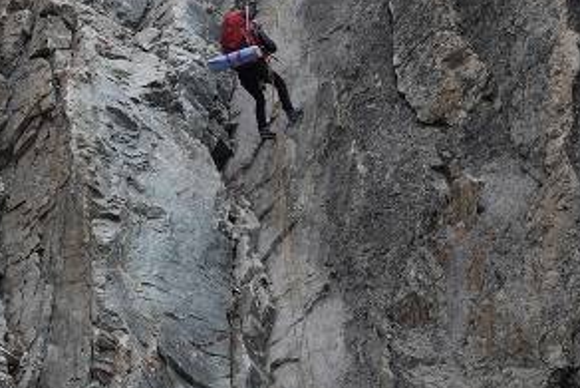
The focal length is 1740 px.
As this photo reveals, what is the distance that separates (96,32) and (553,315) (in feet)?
35.3

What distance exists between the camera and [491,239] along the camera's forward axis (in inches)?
1208

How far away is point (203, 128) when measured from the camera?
33.7 m

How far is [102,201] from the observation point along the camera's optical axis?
2966cm

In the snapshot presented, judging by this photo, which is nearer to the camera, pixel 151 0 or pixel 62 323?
pixel 62 323

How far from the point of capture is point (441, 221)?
102ft

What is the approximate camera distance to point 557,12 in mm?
33061

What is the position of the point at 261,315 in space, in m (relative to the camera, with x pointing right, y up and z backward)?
(-0.50, -2.09, -30.09)

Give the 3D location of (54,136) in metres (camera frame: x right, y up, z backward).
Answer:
(-4.18, 1.02, -30.82)

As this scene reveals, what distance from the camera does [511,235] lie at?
3061 cm

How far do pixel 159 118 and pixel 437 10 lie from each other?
5951 mm

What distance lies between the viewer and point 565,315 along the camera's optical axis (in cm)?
2931

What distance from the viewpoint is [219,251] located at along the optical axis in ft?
100

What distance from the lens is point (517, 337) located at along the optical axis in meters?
29.5

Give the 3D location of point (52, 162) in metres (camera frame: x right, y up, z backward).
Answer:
(-4.15, 0.56, -30.39)

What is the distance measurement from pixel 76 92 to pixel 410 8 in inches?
282

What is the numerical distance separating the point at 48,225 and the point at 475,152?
8080 mm

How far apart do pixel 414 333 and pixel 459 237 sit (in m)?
2.10

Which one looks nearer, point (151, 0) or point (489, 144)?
point (489, 144)

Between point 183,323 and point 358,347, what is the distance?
3.15m
